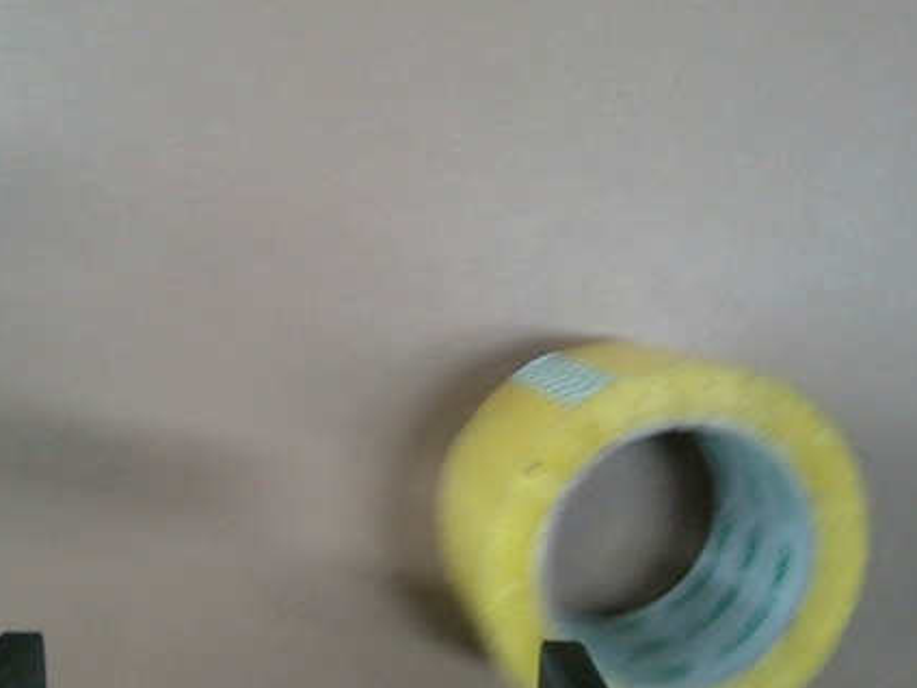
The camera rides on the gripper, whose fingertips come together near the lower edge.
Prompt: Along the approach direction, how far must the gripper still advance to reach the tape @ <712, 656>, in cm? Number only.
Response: 6.5

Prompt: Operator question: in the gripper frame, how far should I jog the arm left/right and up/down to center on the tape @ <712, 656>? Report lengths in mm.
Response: 112 right, then 23 down

